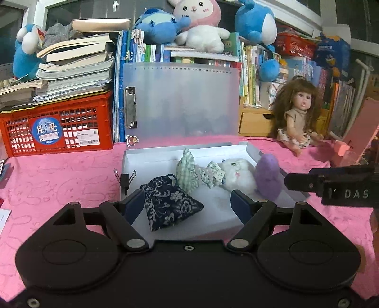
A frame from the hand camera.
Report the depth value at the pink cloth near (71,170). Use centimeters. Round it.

32 centimeters

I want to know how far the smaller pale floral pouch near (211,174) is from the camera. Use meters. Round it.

0.30 meters

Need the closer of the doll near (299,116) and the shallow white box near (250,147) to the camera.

The shallow white box

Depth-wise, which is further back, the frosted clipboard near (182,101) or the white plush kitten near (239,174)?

The frosted clipboard

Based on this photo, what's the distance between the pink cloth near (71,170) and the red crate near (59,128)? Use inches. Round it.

5 inches

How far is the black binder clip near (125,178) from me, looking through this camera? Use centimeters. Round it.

27 centimeters

